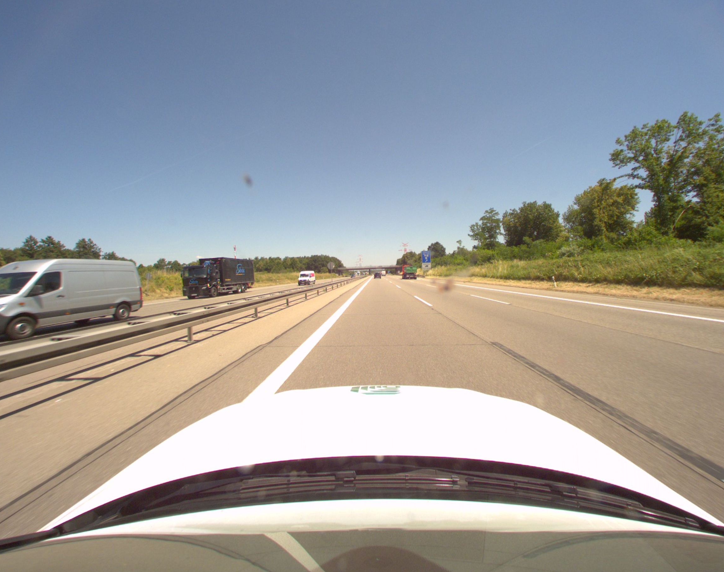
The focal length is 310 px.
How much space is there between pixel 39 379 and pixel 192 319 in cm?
243

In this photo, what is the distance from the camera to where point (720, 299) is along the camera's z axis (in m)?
12.2

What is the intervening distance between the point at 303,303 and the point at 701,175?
1866 inches

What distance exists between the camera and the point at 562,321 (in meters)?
9.00

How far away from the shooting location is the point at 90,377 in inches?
197

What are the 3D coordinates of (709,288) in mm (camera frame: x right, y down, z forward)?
(16151, 115, 13680)

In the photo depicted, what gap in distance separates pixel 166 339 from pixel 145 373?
3081 mm

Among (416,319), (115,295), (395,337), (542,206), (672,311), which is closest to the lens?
(395,337)

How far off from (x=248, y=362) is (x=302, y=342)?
1592 mm

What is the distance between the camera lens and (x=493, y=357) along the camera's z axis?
539cm

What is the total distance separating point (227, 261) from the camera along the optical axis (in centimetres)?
3352

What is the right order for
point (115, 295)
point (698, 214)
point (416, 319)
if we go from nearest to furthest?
point (416, 319), point (115, 295), point (698, 214)

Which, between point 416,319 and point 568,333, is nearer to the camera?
point 568,333

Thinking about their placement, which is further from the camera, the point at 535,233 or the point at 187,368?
the point at 535,233

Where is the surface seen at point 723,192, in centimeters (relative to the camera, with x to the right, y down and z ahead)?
(3902, -988, 3117)

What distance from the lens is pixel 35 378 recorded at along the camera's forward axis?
4.99 metres

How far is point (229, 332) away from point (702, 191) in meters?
50.0

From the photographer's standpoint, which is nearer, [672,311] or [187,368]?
[187,368]

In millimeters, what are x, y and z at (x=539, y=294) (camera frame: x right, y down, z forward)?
(11752, 507, 19844)

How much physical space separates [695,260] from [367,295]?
58.8 feet

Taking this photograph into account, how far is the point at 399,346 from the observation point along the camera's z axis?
6314 millimetres

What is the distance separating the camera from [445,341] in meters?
6.61

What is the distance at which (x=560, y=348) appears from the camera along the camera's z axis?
585 centimetres
